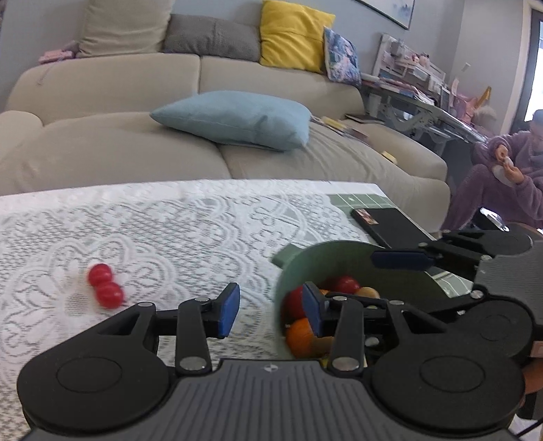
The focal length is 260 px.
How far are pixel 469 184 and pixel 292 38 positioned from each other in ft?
3.974

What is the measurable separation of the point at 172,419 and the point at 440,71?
251.6cm

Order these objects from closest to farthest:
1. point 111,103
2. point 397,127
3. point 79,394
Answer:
point 79,394 → point 111,103 → point 397,127

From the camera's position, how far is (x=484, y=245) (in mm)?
137

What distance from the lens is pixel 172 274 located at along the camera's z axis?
28.9cm

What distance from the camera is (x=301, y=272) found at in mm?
244

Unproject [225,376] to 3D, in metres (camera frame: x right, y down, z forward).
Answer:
(-0.011, 0.038, 0.055)

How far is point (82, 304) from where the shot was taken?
21.7 cm

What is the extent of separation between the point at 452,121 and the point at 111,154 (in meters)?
1.493

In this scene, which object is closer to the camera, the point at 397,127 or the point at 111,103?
the point at 111,103

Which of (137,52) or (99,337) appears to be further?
(137,52)

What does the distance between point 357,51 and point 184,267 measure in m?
1.731

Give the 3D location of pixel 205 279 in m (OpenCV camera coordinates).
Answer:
(-0.078, 0.070, 0.296)

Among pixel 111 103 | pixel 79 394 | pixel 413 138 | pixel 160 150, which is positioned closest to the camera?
pixel 79 394

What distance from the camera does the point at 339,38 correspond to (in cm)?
117.3

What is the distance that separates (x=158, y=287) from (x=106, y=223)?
6.07 inches

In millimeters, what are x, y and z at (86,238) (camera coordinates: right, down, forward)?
(-262, 23, 300)

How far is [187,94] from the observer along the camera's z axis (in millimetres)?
1014

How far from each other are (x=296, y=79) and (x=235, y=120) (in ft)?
2.474

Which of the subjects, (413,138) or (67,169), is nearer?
(67,169)

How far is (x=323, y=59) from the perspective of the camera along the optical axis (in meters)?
1.234

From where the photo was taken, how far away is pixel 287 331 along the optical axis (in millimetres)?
220

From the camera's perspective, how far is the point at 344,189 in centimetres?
60.9
